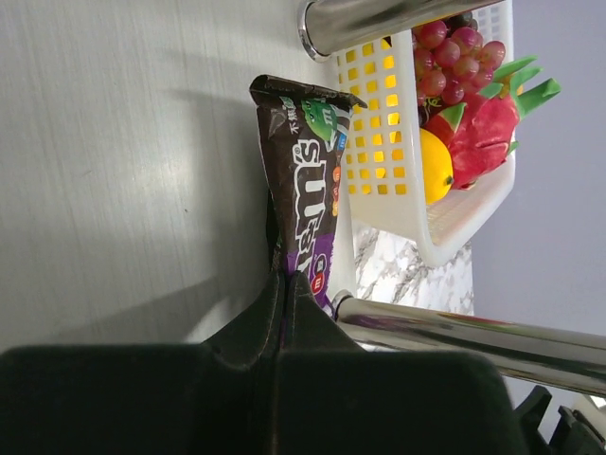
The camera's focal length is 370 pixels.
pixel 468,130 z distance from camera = 325mm
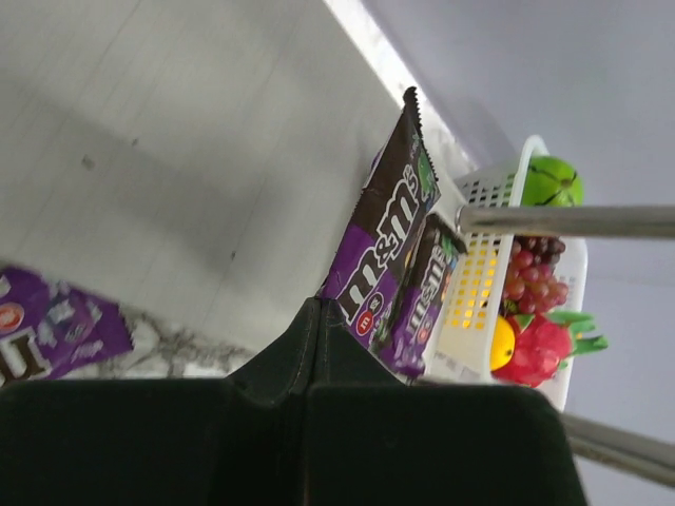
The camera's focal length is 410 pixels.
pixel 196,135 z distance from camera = 186mm
